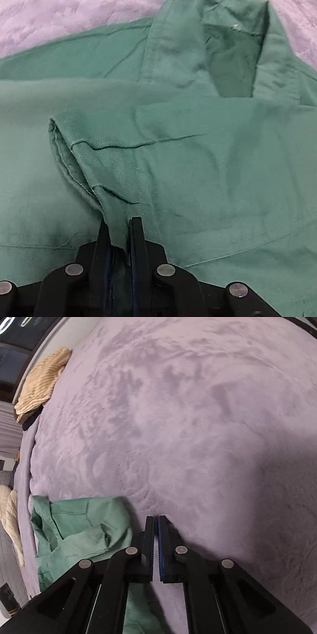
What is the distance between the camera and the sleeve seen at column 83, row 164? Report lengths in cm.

About 12.0 cm.

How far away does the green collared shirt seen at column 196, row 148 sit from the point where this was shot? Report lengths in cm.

About 15.0 cm.

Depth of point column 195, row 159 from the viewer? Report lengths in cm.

About 14.8 cm.

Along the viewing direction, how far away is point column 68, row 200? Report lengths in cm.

About 12.0 cm.

